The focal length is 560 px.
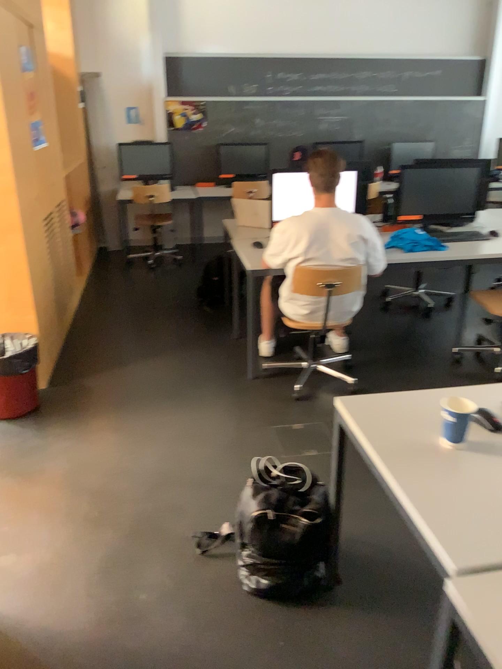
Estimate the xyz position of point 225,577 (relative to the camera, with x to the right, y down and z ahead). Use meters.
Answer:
(-0.09, 0.88, 1.95)

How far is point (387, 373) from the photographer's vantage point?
3385 mm

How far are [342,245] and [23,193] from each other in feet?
5.46

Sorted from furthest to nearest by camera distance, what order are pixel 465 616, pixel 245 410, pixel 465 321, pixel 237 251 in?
pixel 237 251 → pixel 465 321 → pixel 245 410 → pixel 465 616

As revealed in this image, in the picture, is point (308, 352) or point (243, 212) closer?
point (308, 352)

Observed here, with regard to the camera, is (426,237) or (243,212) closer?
(426,237)

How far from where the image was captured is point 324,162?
3867 millimetres

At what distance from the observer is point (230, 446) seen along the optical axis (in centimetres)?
271

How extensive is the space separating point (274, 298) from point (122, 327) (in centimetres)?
126

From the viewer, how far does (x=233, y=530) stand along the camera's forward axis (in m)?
2.11

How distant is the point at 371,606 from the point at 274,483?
51cm

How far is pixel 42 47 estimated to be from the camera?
335 cm

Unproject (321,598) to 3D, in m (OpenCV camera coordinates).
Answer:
(0.24, 0.91, 1.86)

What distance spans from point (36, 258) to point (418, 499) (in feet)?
8.32

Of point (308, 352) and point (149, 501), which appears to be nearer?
point (149, 501)

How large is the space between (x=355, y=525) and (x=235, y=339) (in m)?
2.26

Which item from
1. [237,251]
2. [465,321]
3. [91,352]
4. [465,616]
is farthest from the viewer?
[237,251]

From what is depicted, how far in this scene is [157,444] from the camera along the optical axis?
273cm

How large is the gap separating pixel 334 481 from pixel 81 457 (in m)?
1.37

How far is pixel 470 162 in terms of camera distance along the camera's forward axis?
152 inches

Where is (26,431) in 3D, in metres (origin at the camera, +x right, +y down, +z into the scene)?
(-1.14, 0.53, 2.83)

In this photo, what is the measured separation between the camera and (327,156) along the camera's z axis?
391 cm

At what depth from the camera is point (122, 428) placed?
2.86 meters
